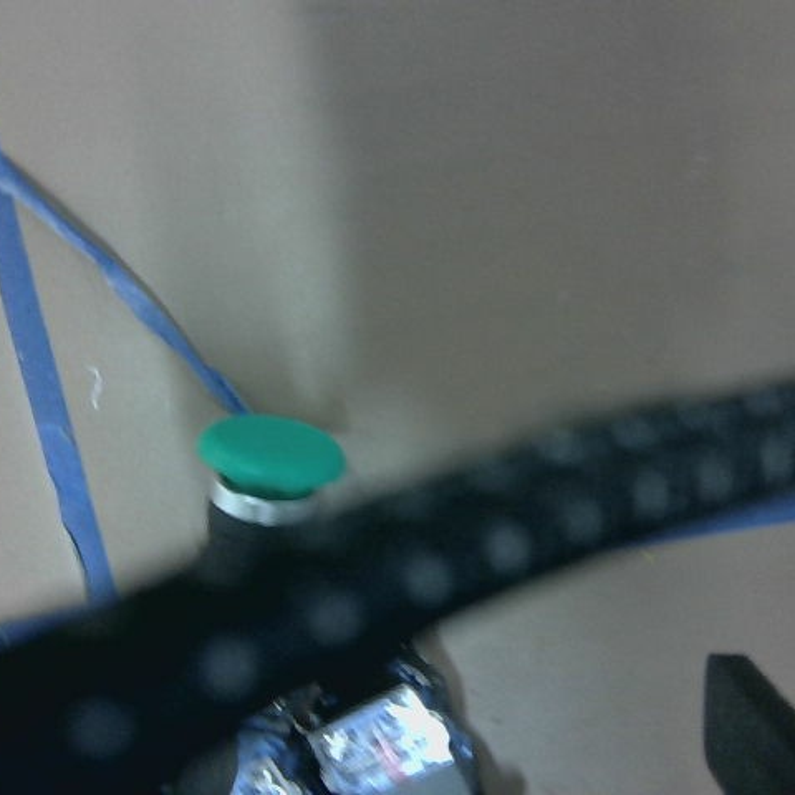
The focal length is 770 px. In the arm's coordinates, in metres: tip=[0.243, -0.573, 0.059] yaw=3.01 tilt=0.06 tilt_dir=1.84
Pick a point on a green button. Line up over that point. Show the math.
Green button: pixel (272, 456)
Where the gripper would land: (441, 554)
Gap right in the picture ≈ -0.044 m
Gap up in the picture ≈ 0.038 m
Picture right, in the arm's axes = (cos(yaw), sin(yaw)) = (cos(3.01), sin(3.01)) = (-0.991, 0.131)
Picture up, in the arm's axes = (-sin(yaw), cos(yaw)) = (-0.131, -0.991)
Move = gap right × picture right + gap up × picture up = -0.044 × (-0.991, 0.131) + 0.038 × (-0.131, -0.991) = (0.039, -0.043) m
New position = tip + move = (0.243, -0.573) + (0.039, -0.043) = (0.282, -0.616) m
Length of the move = √(0.039² + (-0.043)²) = 0.058 m
Lined up already (within 0.02 m)? 0.058 ≥ 0.02, so no
